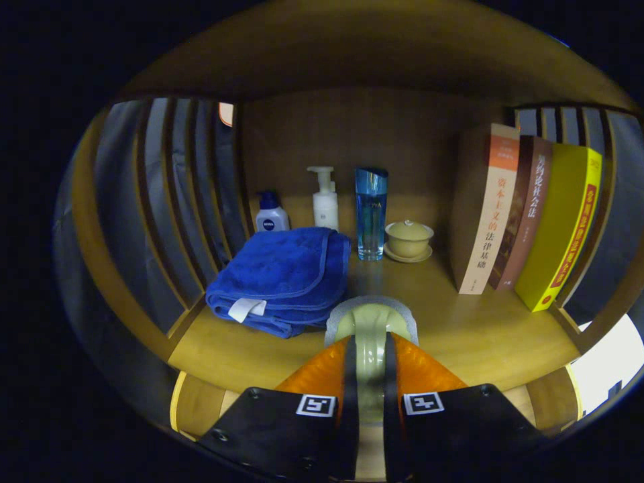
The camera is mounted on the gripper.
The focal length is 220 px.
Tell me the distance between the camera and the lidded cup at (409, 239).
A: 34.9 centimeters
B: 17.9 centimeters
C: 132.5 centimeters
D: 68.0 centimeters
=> A: 34.9 centimeters
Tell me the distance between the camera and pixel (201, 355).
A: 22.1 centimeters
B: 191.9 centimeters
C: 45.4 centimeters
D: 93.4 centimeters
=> A: 22.1 centimeters
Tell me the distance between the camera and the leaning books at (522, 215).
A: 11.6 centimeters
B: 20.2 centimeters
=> B: 20.2 centimeters
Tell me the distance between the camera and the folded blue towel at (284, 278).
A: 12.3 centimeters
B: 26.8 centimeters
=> B: 26.8 centimeters
